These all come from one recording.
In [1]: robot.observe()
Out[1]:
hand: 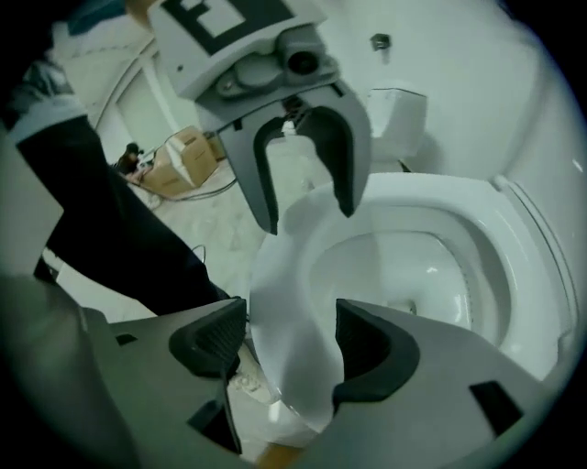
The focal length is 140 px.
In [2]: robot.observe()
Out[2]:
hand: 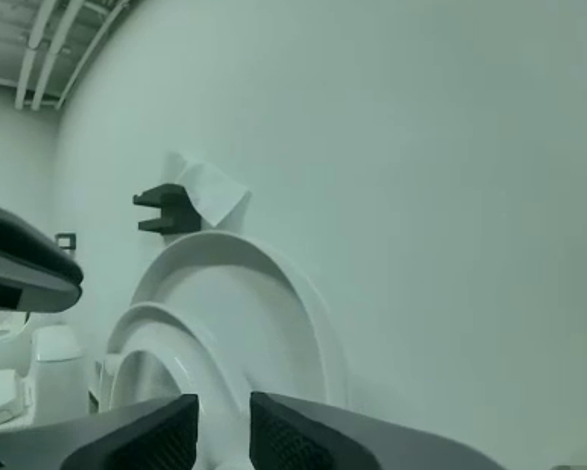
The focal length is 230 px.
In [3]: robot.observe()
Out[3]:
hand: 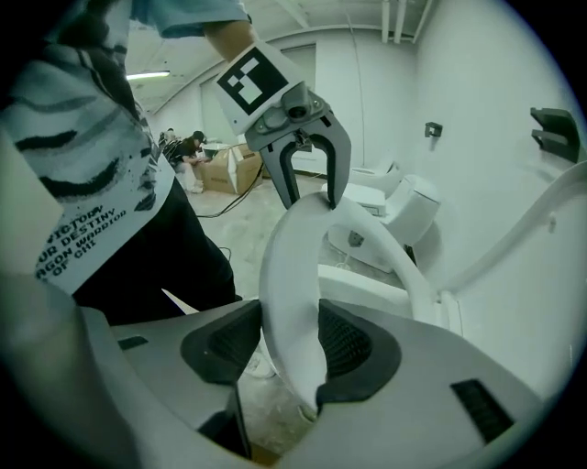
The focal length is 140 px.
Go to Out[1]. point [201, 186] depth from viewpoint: 132.4cm
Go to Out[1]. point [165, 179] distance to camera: 117.3cm
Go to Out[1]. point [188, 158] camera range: 111.8cm
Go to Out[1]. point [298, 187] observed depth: 94.0cm
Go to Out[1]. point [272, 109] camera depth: 9.3cm
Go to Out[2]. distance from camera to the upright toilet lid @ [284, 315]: 21.0cm
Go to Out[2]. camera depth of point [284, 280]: 21.3cm
